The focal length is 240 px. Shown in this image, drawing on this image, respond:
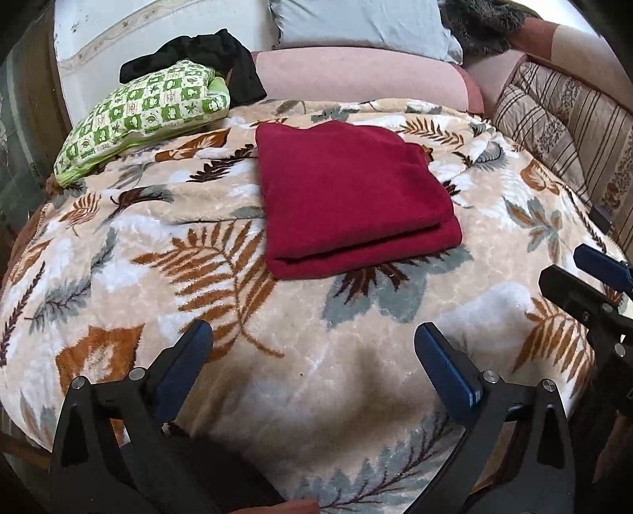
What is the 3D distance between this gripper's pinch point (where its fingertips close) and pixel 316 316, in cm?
4.5

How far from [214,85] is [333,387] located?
0.695 m

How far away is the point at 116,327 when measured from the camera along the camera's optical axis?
0.161 m

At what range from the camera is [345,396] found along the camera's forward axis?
0.136 meters

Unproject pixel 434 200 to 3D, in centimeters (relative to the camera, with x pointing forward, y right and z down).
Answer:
(18.0, 10.0, -4.8)

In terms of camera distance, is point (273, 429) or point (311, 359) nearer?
point (273, 429)

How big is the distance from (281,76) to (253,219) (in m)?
0.491

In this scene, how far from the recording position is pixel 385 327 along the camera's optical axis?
0.543 ft

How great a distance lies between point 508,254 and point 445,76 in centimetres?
64.6

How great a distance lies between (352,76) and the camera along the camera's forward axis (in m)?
0.502

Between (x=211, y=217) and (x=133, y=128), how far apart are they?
1.307 ft

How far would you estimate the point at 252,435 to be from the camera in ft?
0.399

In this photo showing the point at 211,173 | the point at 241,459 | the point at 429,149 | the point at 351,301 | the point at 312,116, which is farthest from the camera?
the point at 312,116

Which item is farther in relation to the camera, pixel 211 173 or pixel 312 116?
pixel 312 116

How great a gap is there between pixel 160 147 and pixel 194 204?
0.290 meters

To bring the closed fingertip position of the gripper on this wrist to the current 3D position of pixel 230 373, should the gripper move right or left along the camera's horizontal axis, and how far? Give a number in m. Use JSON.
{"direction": "left", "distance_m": 0.057}

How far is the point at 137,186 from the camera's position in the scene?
339 millimetres

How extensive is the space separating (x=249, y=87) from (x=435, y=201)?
56.1 centimetres

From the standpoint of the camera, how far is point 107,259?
8.05 inches

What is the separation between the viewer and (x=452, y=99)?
51.9 cm

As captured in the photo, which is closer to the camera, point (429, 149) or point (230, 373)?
point (230, 373)

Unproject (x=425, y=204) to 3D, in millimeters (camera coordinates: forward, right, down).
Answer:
(181, 91, -44)

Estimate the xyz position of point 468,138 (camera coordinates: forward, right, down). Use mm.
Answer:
(429, 356, -277)

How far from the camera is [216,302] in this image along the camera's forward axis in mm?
185

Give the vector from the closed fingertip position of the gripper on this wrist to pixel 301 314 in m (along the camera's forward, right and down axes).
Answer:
(0.045, -0.009, 0.006)

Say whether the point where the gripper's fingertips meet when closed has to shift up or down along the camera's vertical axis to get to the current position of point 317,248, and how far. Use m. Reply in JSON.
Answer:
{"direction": "up", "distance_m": 0.043}

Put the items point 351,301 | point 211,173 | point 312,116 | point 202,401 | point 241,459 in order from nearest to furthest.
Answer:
point 241,459 < point 202,401 < point 351,301 < point 211,173 < point 312,116
